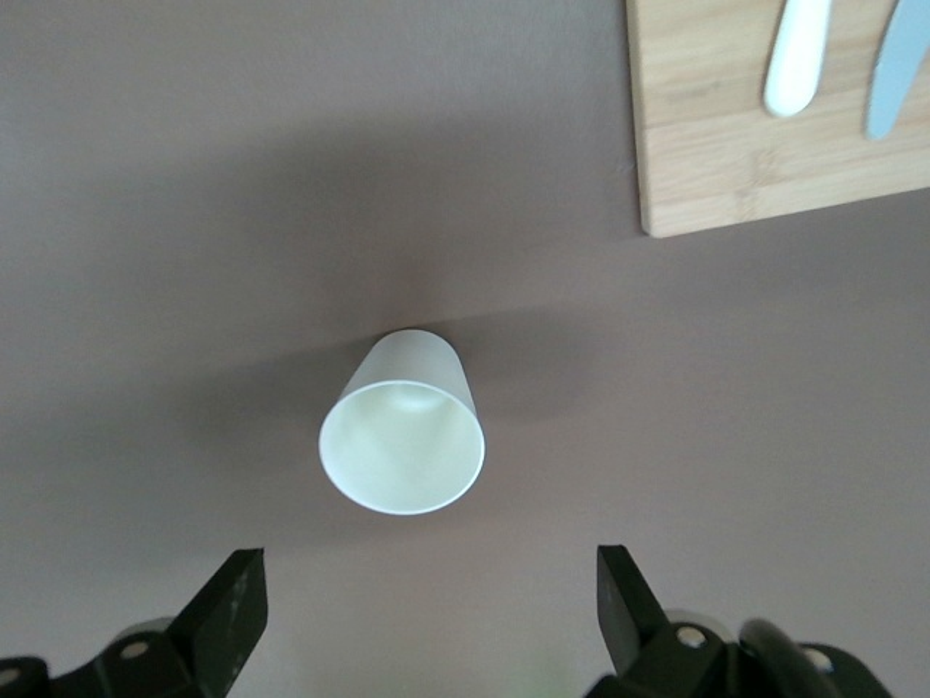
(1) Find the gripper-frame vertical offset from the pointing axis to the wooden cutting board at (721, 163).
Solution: up 0.137 m
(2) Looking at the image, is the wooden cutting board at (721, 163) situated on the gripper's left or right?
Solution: right
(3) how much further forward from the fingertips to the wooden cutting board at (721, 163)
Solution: roughly 0.122 m
